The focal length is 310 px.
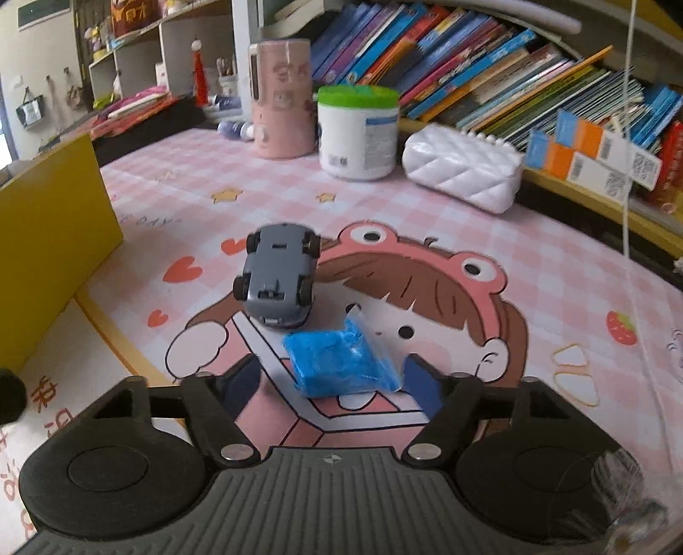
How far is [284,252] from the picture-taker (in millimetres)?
177

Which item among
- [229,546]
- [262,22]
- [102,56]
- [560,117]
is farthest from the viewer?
[102,56]

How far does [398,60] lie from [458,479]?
0.50 m

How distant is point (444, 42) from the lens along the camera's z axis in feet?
1.06

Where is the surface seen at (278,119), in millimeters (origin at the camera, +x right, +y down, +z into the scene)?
(-65, -211, 368)

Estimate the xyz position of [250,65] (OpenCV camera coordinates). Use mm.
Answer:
(-100, -276, 326)

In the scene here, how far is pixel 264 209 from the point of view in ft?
0.99

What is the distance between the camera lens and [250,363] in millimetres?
123

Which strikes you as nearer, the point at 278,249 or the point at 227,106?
the point at 278,249

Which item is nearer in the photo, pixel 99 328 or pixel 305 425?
pixel 305 425

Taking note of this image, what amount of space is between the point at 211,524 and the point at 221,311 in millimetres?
178

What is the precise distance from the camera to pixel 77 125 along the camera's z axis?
32.26 inches

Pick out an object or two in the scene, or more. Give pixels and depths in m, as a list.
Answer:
- grey toy car [277,278]: 0.170 m
- blue plastic packet [341,359]: 0.153 m
- pink checked mat [179,184]: 0.367 m

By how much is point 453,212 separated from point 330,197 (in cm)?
12.6

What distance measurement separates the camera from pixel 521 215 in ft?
0.98

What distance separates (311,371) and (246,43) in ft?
1.69

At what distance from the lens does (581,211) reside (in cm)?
29.2

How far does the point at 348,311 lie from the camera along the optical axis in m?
0.20
